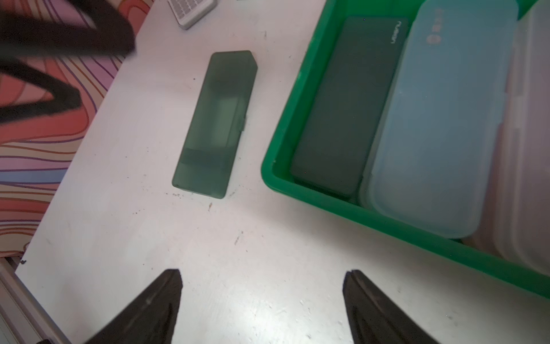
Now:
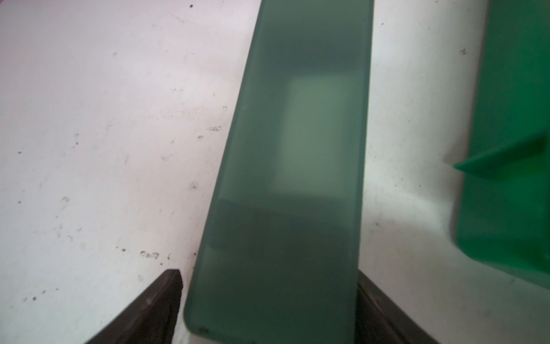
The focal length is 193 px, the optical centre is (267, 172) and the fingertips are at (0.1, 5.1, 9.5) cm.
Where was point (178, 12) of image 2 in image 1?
[188, 83]
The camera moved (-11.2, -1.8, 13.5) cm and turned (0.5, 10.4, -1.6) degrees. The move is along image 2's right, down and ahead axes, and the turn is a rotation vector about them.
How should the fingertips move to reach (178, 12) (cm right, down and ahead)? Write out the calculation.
In image 1: (188, 83)
Lens distortion: small
Without the rotation = (188, 83) rotated by (-0.5, -10.4, 1.6) degrees = (147, 74)
Shift in y = 74 - 12 = 62 px
Pixels from centre = 74 - 172 = -98 px
Depth = (focal length * move down - pixels from centre * move ahead) / shift = (193 * (-1.8) - (-98) * 13.5) / 62 = (-347.4 - (-1323)) / 62 = 975.6 / 62 = 15.7 cm
Right of the camera ~ -7.2 cm
Down from the camera ~ -12.2 cm
From the fingertips = (right, down, depth) - fingertips = (-7.2, -12.2, 15.7) - (0.1, 5.1, 9.5) = (-7.3, -17.3, 6.2) cm
Would the fingertips close on that exact spot? no
